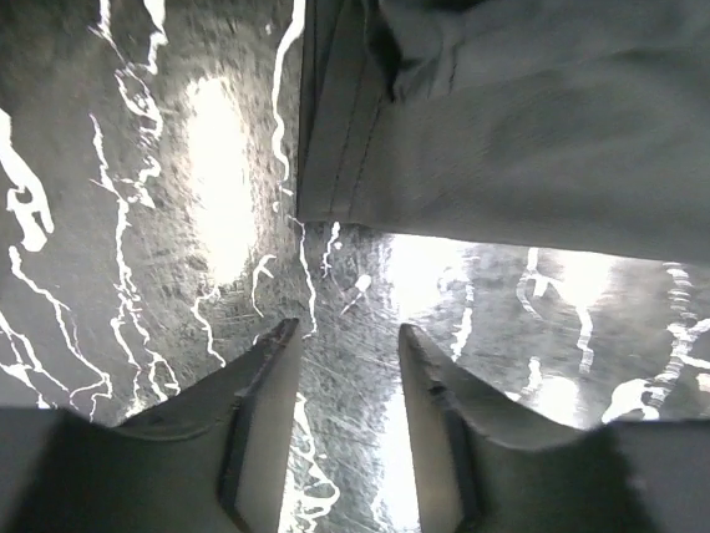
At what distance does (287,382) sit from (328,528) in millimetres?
174

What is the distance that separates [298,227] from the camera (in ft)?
0.582

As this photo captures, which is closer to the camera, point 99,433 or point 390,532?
point 99,433

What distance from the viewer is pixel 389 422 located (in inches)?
8.77

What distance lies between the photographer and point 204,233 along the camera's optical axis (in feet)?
0.582

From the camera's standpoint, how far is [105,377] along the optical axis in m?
0.205

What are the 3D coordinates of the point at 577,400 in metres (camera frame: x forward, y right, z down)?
(0.221, 0.102, 0.062)

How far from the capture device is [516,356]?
0.208 m

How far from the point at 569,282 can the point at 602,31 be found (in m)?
0.093

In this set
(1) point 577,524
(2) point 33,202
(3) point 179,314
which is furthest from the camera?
(3) point 179,314

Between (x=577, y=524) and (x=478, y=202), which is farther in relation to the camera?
(x=478, y=202)

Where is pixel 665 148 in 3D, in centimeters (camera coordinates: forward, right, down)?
(16.9, 10.9, -4.1)

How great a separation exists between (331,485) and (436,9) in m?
0.212

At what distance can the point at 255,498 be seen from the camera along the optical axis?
8.7 centimetres

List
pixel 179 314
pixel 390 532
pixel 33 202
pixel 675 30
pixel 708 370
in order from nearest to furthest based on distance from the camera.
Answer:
pixel 675 30 < pixel 33 202 < pixel 179 314 < pixel 708 370 < pixel 390 532

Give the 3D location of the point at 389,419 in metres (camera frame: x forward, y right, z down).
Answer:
(0.222, 0.016, 0.070)

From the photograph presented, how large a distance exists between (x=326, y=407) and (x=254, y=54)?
147 mm

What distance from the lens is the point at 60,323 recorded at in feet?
0.631

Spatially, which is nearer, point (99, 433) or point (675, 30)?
point (99, 433)

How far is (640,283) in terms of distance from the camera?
0.637 ft

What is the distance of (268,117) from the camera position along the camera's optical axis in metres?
0.160

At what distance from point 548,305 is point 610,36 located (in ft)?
0.331

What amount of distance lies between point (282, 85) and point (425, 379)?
106 millimetres
